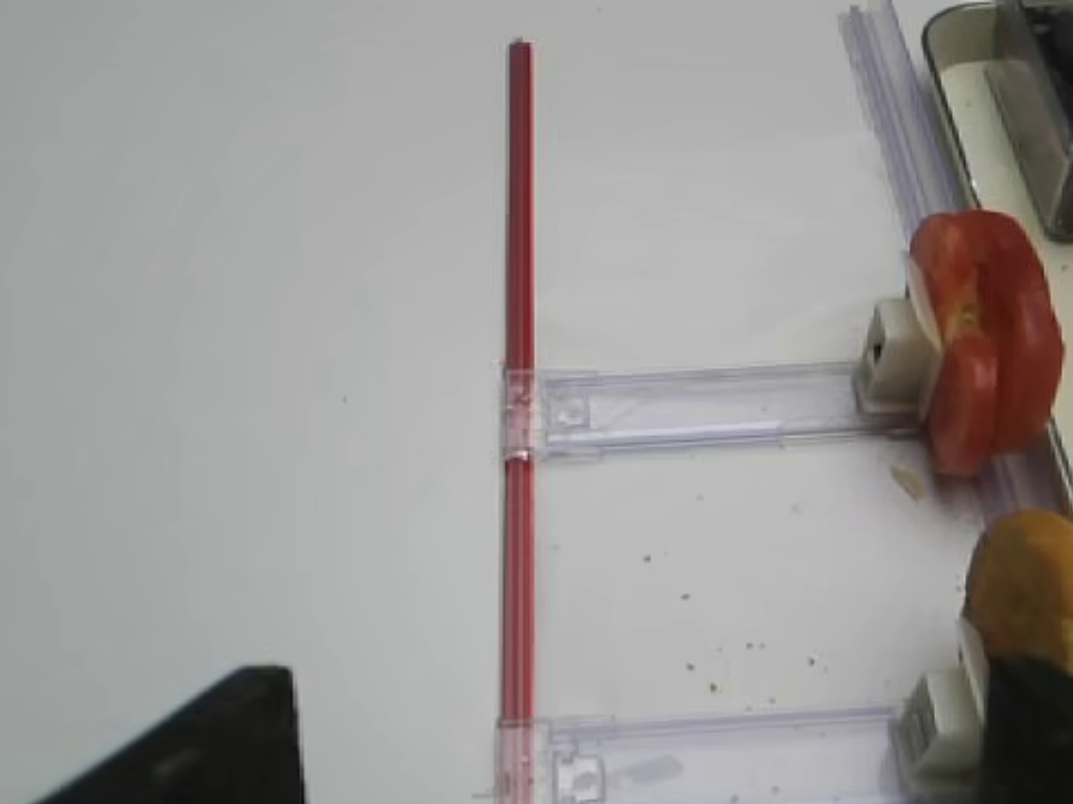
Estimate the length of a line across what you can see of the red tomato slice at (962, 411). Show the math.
Real size ≈ 4.6 cm
Edge pixels: (962, 333), (962, 474)
Size in the image = 474 - 333 = 141 px
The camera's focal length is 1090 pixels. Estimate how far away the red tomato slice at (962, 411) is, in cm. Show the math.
Distance from the camera = focal length · real size / size in the image = 1090 · 4.6 / 141 = 35.6 cm
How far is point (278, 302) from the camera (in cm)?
44.6
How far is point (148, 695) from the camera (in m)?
0.353
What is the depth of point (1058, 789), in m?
0.101
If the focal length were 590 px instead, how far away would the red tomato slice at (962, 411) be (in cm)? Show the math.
Distance from the camera = focal length · real size / size in the image = 590 · 4.6 / 141 = 19.2 cm
